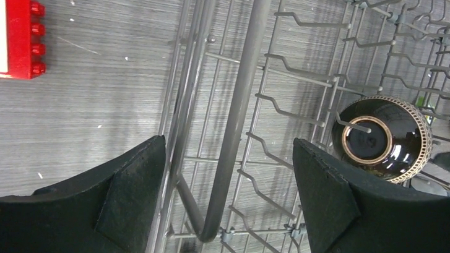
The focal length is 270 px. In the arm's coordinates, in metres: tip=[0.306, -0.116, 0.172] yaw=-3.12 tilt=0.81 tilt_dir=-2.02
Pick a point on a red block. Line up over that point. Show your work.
Red block: pixel (7, 29)
Where the gripper would land: (168, 104)
Error right in the picture ≈ -0.123 m
Error up in the picture ≈ 0.069 m
Picture right, in the arm's axes = (cos(yaw), sin(yaw)) = (cos(-3.12), sin(-3.12)) = (-1.000, -0.022)
Picture up, in the arm's axes = (-sin(yaw), cos(yaw)) = (0.022, -1.000)
Move = error right · picture right + error up · picture up = -0.123 · (-1.000, -0.022) + 0.069 · (0.022, -1.000) = (0.125, -0.066) m
Target = tip + move = (0.306, -0.116) + (0.125, -0.066) = (0.431, -0.182) m
Length of the move = √(0.125² + (-0.066)²) = 0.141 m
Lined up to begin with (within 0.02 m)? 0.141 ≥ 0.02, so no
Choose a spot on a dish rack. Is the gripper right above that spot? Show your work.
Dish rack: pixel (361, 28)
Where the gripper would land: (168, 104)
Error right in the picture ≈ 0.275 m
Error up in the picture ≈ 0.094 m
Picture right, in the arm's axes = (cos(yaw), sin(yaw)) = (cos(-3.12), sin(-3.12)) = (-1.000, -0.022)
Picture up, in the arm's axes = (-sin(yaw), cos(yaw)) = (0.022, -1.000)
Move = error right · picture right + error up · picture up = 0.275 · (-1.000, -0.022) + 0.094 · (0.022, -1.000) = (-0.273, -0.100) m
Target = tip + move = (0.306, -0.116) + (-0.273, -0.100) = (0.033, -0.216) m
Length of the move = √((-0.273)² + (-0.100)²) = 0.291 m
Lined up (within 0.02 m)? 0.291 ≥ 0.02, so no
